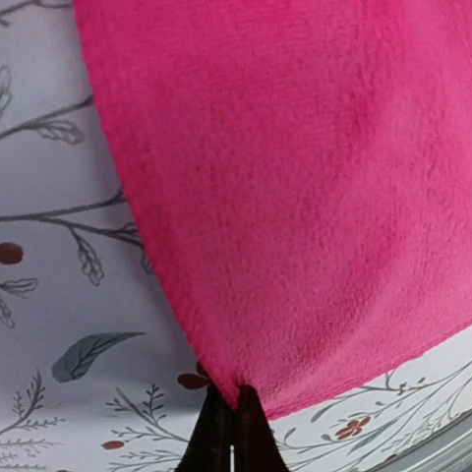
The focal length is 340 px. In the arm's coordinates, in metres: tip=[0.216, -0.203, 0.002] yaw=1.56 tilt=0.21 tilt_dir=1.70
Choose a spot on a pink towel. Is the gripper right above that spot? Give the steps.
Pink towel: at (333, 162)
Where the gripper would land: (231, 398)
Gap right in the picture ~ 0.022 m
Gap up in the picture ~ 0.071 m
Picture right, in the arm's axes = (cos(yaw), sin(yaw)) = (cos(1.56), sin(1.56)) = (0.011, 1.000)
Picture up, in the arm's axes = (-sin(yaw), cos(yaw)) = (-1.000, 0.011)
Move = gap right * picture right + gap up * picture up = 0.022 * (0.011, 1.000) + 0.071 * (-1.000, 0.011) = (-0.071, 0.023) m
Goal = tip + move = (0.216, -0.203) + (-0.071, 0.023) = (0.145, -0.180) m
Distance to move = sqrt((-0.071)**2 + 0.023**2) = 0.075 m
Lined up (within 0.02 m)? 0.075 >= 0.02, so no
